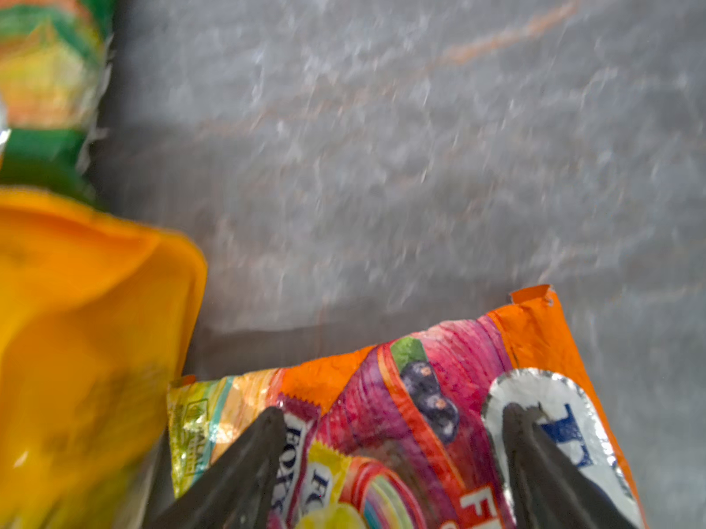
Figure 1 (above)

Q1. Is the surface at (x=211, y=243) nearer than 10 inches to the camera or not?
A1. yes

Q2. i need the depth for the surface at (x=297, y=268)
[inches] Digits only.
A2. 4.9

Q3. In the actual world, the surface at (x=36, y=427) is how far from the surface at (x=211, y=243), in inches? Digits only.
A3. 2.8

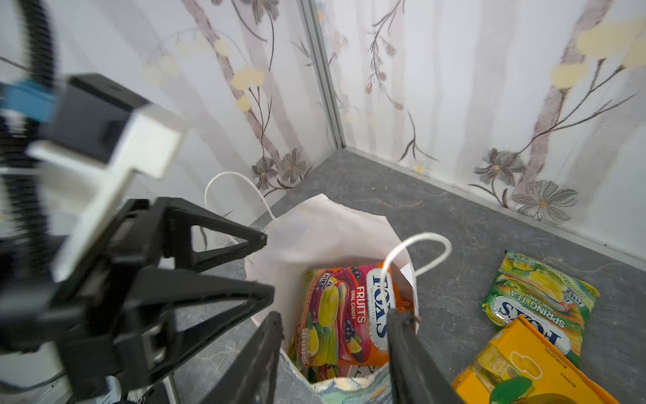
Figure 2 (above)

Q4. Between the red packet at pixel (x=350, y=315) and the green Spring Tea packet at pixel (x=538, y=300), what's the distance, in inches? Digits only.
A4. 12.3

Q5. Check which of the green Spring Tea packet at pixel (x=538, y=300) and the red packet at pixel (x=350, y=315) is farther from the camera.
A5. green Spring Tea packet

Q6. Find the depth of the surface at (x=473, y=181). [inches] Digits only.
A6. 22.9

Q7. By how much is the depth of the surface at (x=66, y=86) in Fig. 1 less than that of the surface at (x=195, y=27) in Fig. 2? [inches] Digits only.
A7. 13.6

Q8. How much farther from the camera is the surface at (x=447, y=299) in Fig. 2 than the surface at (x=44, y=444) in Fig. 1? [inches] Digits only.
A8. 13.9

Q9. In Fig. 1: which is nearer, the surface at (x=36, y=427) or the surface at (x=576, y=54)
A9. surface at (x=36, y=427)

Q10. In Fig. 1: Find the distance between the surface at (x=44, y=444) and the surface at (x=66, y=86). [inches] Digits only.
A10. 4.6

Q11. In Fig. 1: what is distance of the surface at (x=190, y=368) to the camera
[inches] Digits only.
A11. 5.2

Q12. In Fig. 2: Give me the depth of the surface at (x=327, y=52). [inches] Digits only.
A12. 26.0

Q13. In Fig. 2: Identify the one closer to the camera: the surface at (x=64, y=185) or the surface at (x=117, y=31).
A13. surface at (x=64, y=185)

